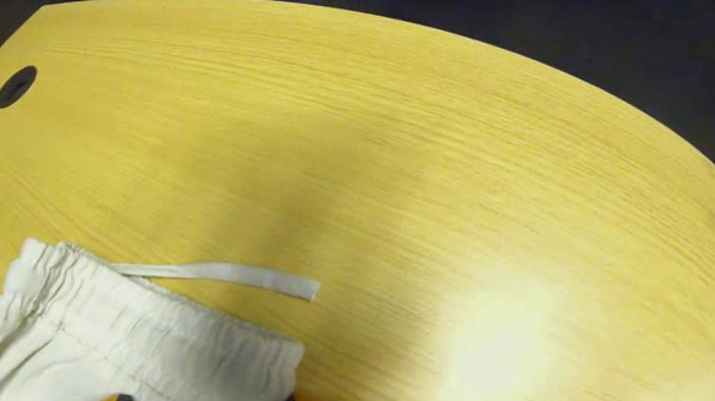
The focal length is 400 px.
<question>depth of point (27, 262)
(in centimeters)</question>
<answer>I'd say 13.0 centimeters.</answer>
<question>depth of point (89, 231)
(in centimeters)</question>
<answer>I'd say 15.8 centimeters.</answer>
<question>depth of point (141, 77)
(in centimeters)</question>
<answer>I'd say 21.9 centimeters.</answer>
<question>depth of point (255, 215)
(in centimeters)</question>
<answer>I'd say 16.2 centimeters.</answer>
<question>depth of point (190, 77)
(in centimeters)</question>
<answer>I'd say 21.4 centimeters.</answer>
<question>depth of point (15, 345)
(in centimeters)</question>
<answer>I'd say 11.4 centimeters.</answer>
